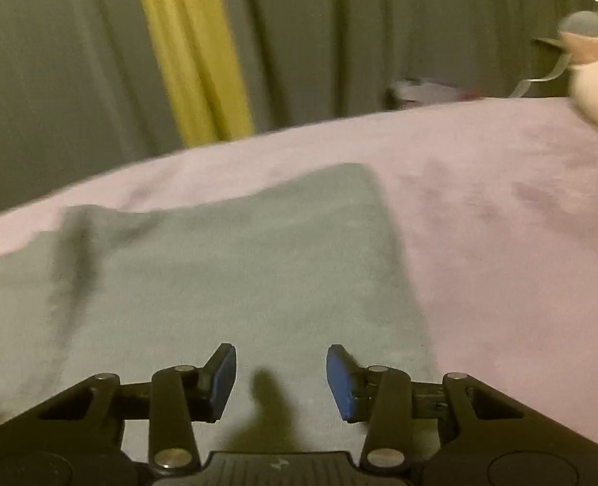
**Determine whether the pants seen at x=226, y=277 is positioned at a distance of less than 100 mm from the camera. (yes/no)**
No.

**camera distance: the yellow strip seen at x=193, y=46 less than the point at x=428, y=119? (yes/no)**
No.

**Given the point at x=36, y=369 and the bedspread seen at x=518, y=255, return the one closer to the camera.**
The point at x=36, y=369.

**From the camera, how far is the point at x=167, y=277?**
About 226 mm.

